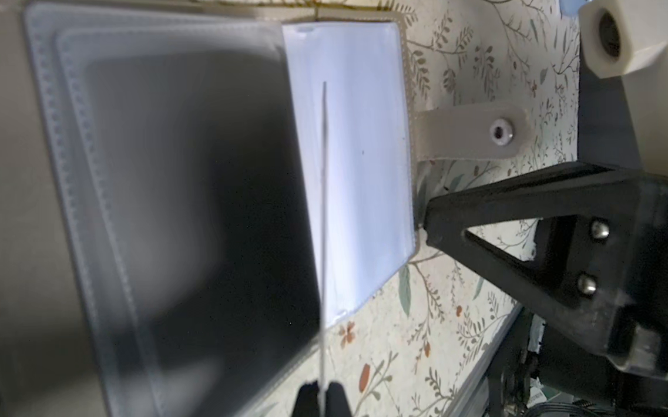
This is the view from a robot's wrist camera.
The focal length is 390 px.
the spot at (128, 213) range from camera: 7.7 cm
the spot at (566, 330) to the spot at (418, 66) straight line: 12.4 cm
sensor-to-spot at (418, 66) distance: 19.0 cm
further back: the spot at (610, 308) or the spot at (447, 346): The spot at (447, 346)
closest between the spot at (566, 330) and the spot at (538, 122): The spot at (566, 330)
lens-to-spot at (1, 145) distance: 6.0 cm
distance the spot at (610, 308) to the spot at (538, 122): 26.1 cm
